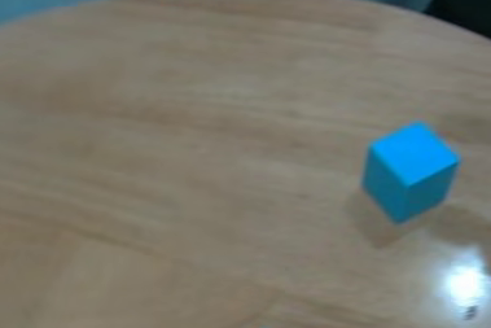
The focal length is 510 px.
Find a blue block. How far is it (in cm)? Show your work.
Location: (408, 166)
Endpoints: (375, 201), (441, 140)
Apparent size = √((441 - 375)² + (201 - 140)²) = 90 px
Physical size ≈ 4.1 cm
Distance = focal length × physical size / apparent size = 510 × 4.1 / 90 = 23.2 cm
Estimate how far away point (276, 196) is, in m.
0.265
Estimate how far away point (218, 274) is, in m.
0.244
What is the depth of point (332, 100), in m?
0.299
